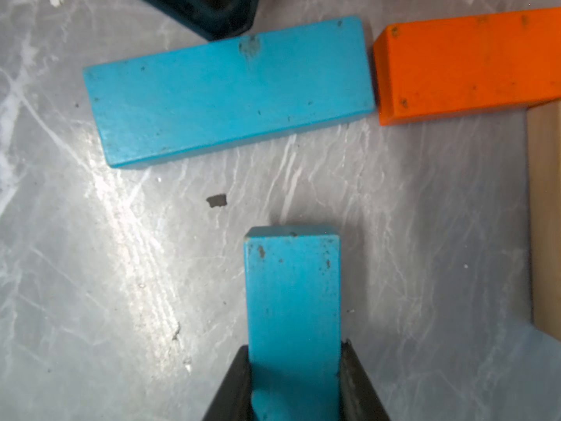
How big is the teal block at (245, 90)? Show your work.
Actual size ~ 8.9 cm
Opposite edges: (95, 120), (368, 66)
Size in the image = sqrt((368 - 95)**2 + (120 - 66)**2) = 278 px
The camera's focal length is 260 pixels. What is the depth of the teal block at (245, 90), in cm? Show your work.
Distance from the camera = focal length * actual size / size in the image = 260 * 8.9 / 278 = 8.3 cm
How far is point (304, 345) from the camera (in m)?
0.082
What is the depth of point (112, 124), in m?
0.082
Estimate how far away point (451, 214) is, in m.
0.110
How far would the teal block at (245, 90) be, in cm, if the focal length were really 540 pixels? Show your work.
Distance from the camera = focal length * actual size / size in the image = 540 * 8.9 / 278 = 17.3 cm
